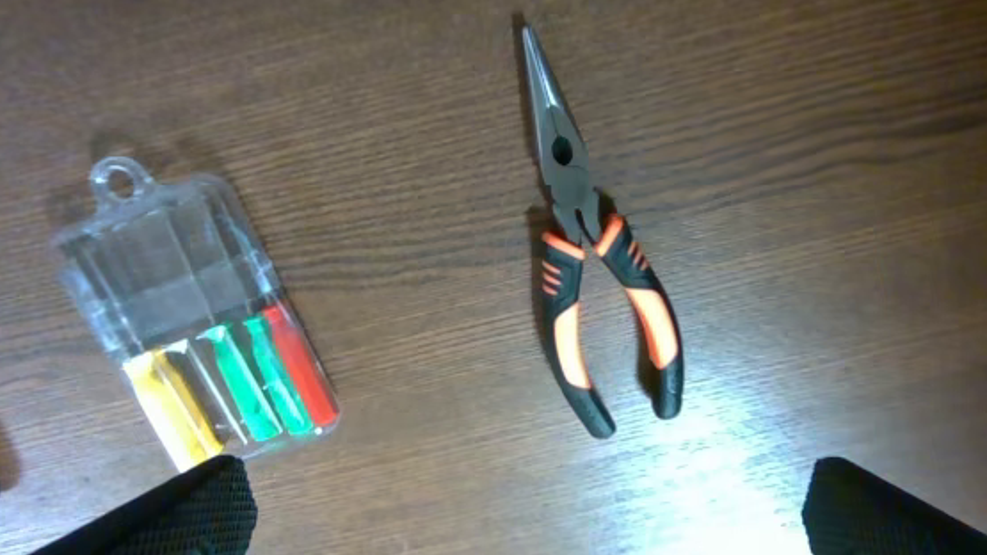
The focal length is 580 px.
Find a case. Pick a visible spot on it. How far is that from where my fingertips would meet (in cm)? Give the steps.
Where the fingertips would meet: pixel (525, 487), depth ≈ 9.5 cm
Case: pixel (169, 280), depth ≈ 22.9 cm
Forward = object depth − fingertip depth = 22.9 − 9.5 = 13.4 cm
Right of the fingertips ≈ -14.3 cm
Down from the fingertips ≈ -3.3 cm
Distance = √(forward² + right² + down²) = √(13.4² + (-14.3)² + (-3.3)²) = 19.9 cm
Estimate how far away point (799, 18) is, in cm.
22.2
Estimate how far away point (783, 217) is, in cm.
24.1
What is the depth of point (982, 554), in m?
0.062
